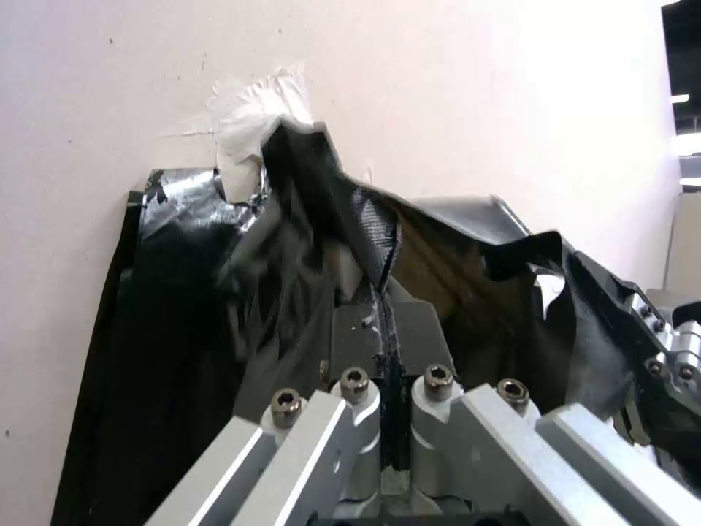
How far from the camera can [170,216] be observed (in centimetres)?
31.7

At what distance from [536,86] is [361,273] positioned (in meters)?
0.949

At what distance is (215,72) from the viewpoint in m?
0.363

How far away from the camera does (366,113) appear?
0.514 metres

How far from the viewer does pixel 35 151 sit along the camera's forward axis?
0.273m

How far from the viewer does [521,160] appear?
0.880m

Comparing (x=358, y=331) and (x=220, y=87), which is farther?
(x=220, y=87)

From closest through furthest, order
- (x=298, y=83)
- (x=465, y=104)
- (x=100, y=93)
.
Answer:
(x=100, y=93)
(x=298, y=83)
(x=465, y=104)

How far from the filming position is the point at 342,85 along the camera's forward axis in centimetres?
48.0

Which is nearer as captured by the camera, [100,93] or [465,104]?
[100,93]

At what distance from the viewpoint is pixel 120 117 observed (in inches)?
12.22

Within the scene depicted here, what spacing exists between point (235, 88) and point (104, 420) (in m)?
0.269

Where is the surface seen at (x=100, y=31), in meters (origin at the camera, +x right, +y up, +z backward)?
(-0.209, 0.147, -0.294)

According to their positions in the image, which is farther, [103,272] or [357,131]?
[357,131]

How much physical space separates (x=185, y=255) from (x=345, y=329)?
0.812ft

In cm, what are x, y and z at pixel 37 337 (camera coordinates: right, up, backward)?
(-25.1, -4.2, -28.4)

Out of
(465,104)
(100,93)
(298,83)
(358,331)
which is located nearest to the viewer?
(358,331)

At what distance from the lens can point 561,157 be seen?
3.503 feet

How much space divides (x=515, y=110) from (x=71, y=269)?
87.2 cm

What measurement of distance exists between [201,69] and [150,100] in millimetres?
56

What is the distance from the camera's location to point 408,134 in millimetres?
582

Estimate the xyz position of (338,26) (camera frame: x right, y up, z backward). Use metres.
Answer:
(-0.017, 0.237, -0.468)
